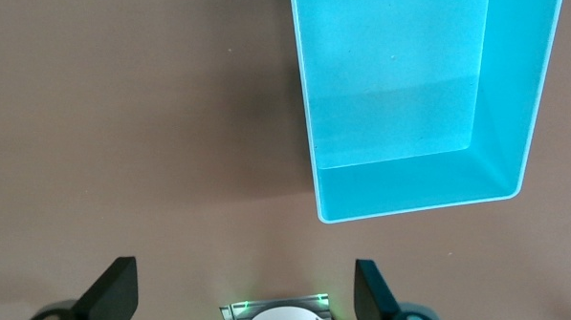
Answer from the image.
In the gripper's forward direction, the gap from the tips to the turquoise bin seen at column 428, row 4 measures 279 millimetres.
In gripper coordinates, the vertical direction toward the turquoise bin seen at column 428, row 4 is up.
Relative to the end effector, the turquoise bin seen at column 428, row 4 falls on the right.
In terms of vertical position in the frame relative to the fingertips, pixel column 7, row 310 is further down.
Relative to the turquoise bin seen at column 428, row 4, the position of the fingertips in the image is lower.
